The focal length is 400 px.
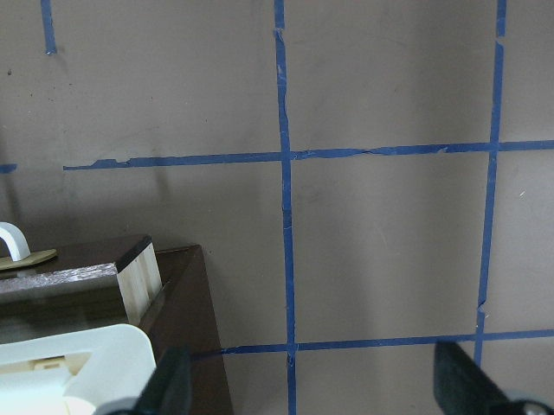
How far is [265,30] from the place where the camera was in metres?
0.428

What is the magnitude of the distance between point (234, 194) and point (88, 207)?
6.63 inches

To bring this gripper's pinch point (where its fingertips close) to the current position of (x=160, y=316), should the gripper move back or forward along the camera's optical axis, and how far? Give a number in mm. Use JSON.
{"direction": "forward", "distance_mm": 146}

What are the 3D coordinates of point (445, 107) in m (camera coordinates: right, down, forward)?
(0.185, -0.111, 0.448)

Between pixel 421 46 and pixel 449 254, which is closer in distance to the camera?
pixel 421 46

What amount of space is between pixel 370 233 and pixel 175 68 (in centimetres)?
28.7

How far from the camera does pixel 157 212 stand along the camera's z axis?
0.467m

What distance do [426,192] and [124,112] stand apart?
35.3 centimetres

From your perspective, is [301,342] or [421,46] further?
[301,342]

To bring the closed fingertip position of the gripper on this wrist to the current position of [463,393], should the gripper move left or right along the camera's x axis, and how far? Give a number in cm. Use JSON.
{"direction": "right", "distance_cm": 4.4}

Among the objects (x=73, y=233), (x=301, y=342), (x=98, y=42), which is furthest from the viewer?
(x=301, y=342)

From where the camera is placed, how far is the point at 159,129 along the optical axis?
447mm

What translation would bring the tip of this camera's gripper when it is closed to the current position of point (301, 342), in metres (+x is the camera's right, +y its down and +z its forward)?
(0.017, 0.112, 0.344)

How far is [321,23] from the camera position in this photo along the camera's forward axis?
1.403 ft

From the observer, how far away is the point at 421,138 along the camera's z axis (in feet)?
1.492

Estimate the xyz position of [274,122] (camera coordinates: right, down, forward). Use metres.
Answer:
(-0.004, -0.095, 0.448)

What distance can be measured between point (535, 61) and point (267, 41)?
294 millimetres

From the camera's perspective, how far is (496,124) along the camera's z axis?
453mm

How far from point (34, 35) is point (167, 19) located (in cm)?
14.3

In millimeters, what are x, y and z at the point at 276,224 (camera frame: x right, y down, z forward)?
(-3, 20, 472)

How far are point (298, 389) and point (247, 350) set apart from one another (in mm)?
86

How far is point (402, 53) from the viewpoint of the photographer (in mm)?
435

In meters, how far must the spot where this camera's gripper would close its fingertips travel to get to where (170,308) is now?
0.196

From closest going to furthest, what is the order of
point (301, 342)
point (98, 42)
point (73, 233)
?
point (98, 42)
point (73, 233)
point (301, 342)

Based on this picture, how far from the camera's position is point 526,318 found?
1.651 feet

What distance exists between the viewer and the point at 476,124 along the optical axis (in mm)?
452
